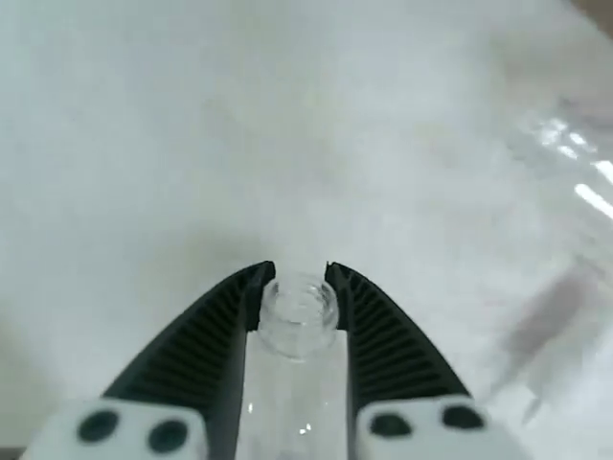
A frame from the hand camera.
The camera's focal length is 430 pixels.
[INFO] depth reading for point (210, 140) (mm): 146
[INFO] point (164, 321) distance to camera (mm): 171
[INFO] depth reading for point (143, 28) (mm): 135
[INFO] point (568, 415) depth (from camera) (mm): 174
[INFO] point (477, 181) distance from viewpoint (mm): 144
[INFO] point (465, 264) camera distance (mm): 154
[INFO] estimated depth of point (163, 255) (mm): 162
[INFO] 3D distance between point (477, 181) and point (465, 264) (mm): 30
